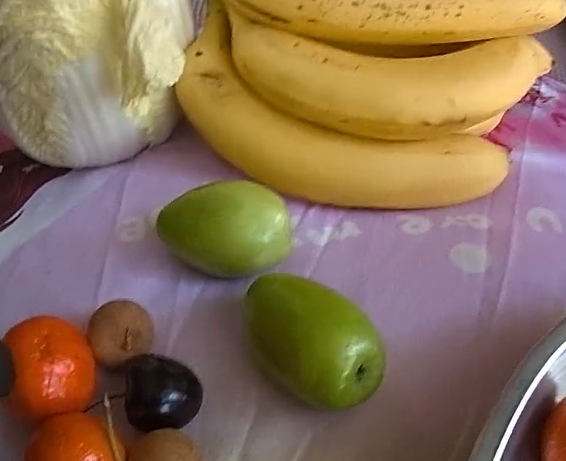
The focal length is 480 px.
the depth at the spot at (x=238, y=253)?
Depth: 17.9 cm.
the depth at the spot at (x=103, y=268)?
Depth: 19.7 cm.
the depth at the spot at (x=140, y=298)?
Depth: 18.6 cm.
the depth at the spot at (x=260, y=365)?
Depth: 15.5 cm.
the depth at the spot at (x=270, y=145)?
Depth: 21.4 cm.
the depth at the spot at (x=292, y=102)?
Depth: 20.4 cm.
